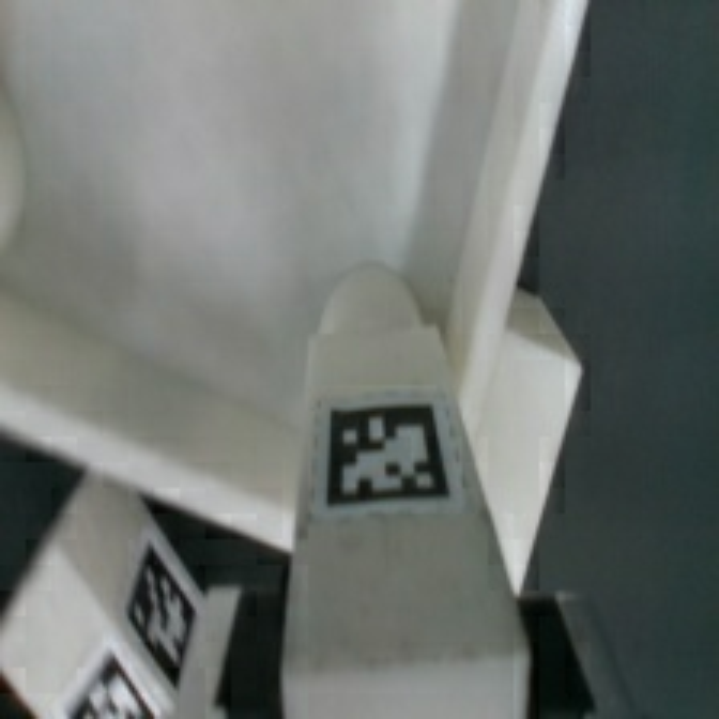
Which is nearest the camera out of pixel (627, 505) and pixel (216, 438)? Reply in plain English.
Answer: Of the two, pixel (627, 505) and pixel (216, 438), the one nearest the camera is pixel (216, 438).
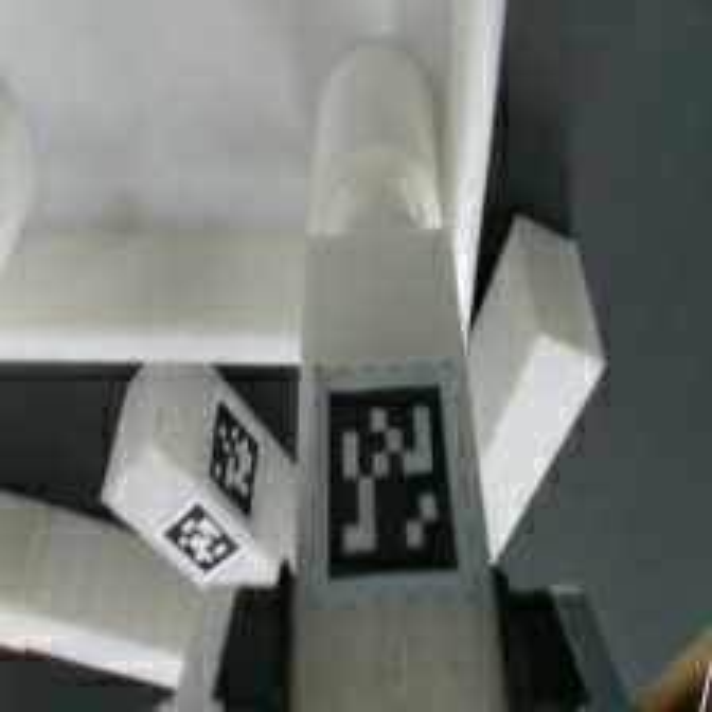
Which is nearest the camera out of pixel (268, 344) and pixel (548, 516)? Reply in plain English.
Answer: Of the two, pixel (268, 344) and pixel (548, 516), the one nearest the camera is pixel (268, 344).
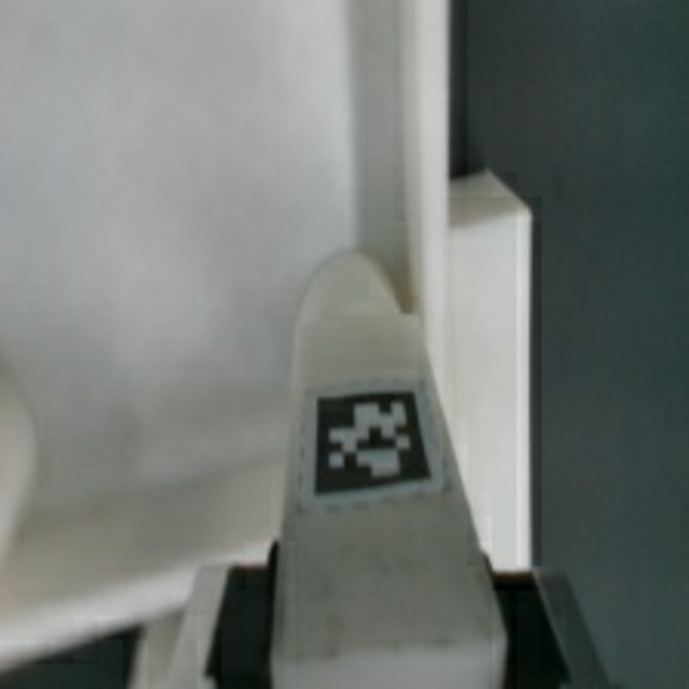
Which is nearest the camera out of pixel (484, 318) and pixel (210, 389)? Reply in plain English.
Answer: Of the two, pixel (484, 318) and pixel (210, 389), the one nearest the camera is pixel (484, 318).
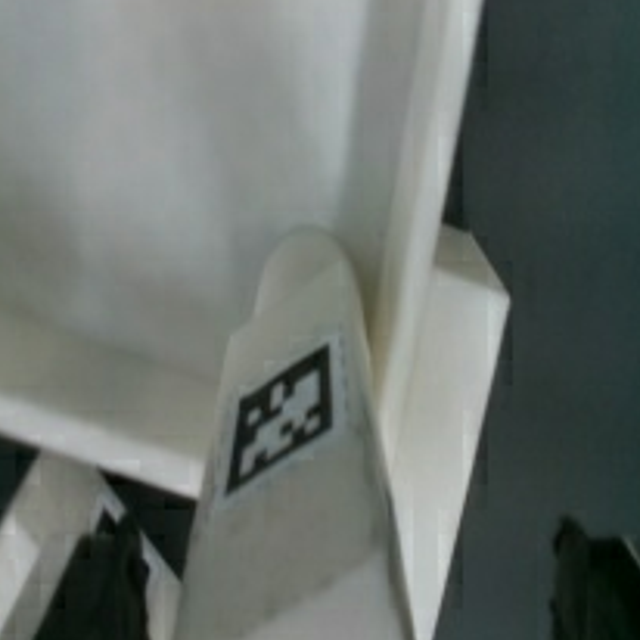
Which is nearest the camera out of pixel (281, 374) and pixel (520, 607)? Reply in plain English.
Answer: Of the two, pixel (281, 374) and pixel (520, 607), the one nearest the camera is pixel (281, 374).
